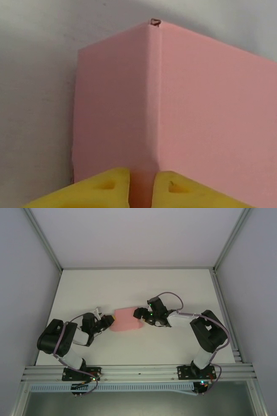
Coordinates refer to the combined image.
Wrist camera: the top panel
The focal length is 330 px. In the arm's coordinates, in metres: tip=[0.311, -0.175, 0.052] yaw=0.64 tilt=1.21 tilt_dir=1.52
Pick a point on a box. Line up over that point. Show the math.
Box: at (213, 114)
Where the gripper would land: (49, 186)
Error right in the image ≈ 0.032 m
Error up in the image ≈ 0.025 m
Image right, in the arm's axes = (cos(yaw), sin(yaw)) = (cos(0.64), sin(0.64)) = (0.802, 0.597)
Image up, in the arm's axes = (-sin(yaw), cos(yaw)) = (-0.597, 0.802)
Move = error right × image right + error up × image up = 0.032 × (0.802, 0.597) + 0.025 × (-0.597, 0.802) = (0.011, 0.039) m
Target = tip + move = (0.311, -0.175) + (0.011, 0.039) = (0.322, -0.136) m
Distance to move = √(0.011² + 0.039²) = 0.041 m
Lined up to begin with (within 0.02 m)? 0.041 ≥ 0.02, so no
